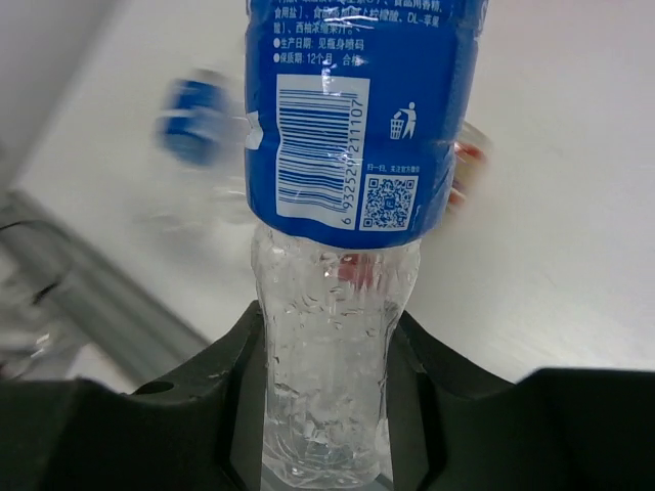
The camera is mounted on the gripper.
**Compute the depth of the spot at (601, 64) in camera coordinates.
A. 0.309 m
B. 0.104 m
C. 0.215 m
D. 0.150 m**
A

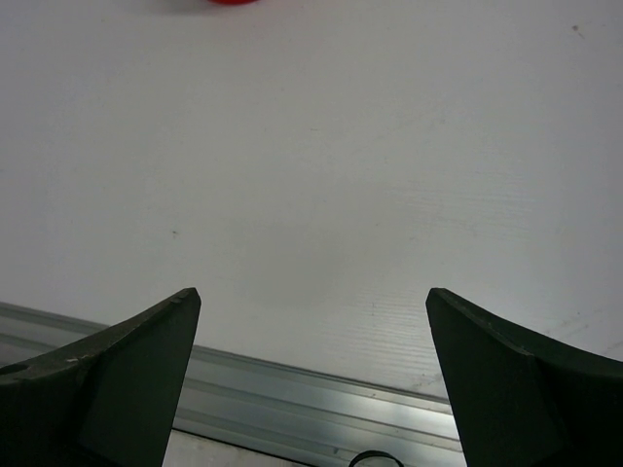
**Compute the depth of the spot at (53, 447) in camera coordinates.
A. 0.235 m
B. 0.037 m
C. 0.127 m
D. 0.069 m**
D

